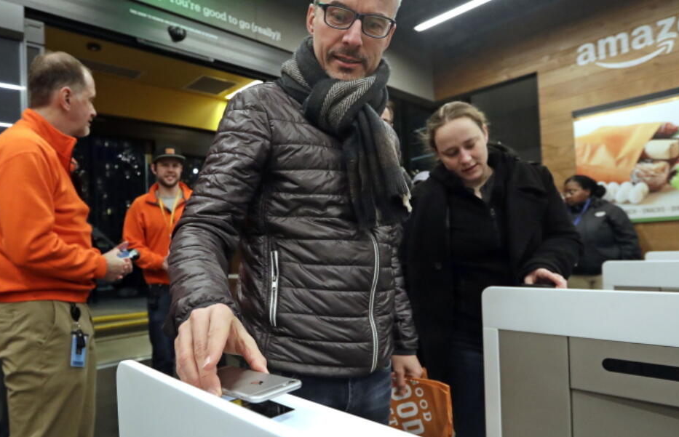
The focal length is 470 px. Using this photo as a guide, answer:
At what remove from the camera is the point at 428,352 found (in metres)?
1.62

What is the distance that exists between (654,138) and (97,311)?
5.95 m

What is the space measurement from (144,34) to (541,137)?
12.3ft

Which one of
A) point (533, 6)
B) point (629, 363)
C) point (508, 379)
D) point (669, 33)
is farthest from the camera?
point (533, 6)

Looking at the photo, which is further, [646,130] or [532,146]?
[532,146]

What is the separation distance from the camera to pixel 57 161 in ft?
5.20

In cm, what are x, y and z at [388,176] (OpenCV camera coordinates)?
(10, -9, 96)

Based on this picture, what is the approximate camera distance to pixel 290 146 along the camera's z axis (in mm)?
895

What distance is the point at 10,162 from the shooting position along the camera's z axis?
1.44m

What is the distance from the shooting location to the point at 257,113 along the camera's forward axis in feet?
2.88

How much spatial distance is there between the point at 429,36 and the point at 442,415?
468 centimetres

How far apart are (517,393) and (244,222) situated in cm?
69

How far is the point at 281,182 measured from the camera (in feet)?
2.93

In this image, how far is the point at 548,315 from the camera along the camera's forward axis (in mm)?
983

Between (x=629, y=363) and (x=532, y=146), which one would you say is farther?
(x=532, y=146)

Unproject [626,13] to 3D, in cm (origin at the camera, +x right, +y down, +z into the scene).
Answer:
(250, -179, 415)

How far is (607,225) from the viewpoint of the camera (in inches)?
153

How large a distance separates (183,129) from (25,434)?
15.8 feet

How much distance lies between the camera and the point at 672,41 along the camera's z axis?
3887mm

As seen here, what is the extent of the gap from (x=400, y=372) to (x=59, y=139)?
1388mm

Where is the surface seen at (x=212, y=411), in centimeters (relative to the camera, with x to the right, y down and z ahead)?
(-11, 17, 42)

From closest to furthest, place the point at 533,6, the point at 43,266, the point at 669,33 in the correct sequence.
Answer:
the point at 43,266, the point at 669,33, the point at 533,6

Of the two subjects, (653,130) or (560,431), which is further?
(653,130)
